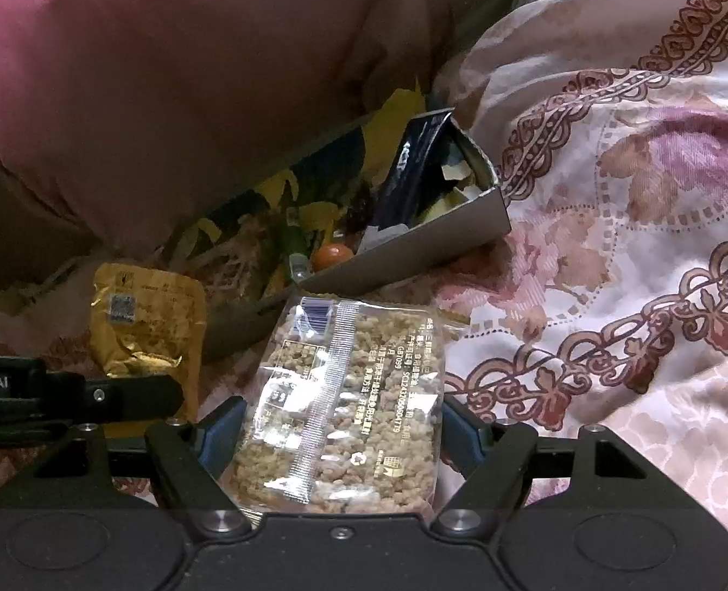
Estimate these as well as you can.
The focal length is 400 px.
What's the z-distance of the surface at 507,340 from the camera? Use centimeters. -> 19.3 cm
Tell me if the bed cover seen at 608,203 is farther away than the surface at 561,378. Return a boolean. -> true
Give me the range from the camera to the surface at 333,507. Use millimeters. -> 106 mm
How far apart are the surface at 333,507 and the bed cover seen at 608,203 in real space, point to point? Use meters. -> 0.216 m
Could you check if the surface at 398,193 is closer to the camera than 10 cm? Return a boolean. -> false
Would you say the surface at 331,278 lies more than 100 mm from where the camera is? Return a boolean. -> true
